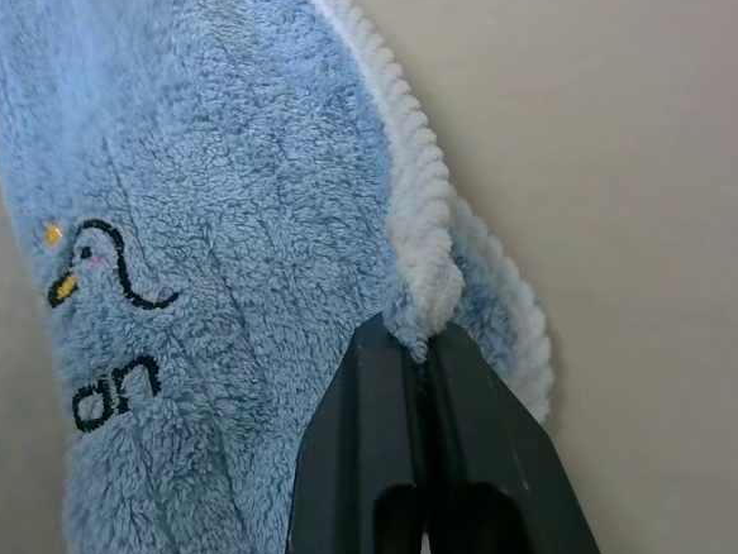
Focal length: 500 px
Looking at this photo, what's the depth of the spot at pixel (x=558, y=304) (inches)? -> around 4.4 inches
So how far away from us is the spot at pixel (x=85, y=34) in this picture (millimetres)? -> around 148 millimetres
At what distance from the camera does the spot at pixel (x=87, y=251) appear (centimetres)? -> around 12.5 centimetres
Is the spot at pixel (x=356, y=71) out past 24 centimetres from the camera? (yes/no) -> no
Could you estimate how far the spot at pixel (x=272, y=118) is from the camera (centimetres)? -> around 12.4 centimetres
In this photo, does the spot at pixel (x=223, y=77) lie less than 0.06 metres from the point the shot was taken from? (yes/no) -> no
